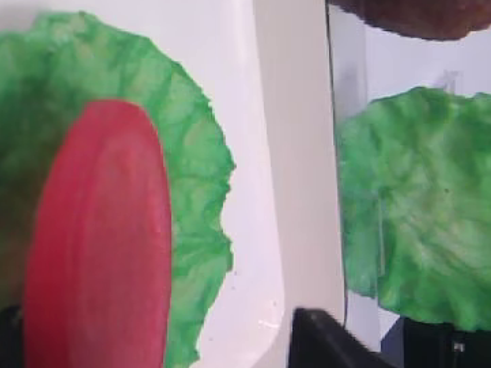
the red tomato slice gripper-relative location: 12 mm left, 13 mm up and 2 mm back
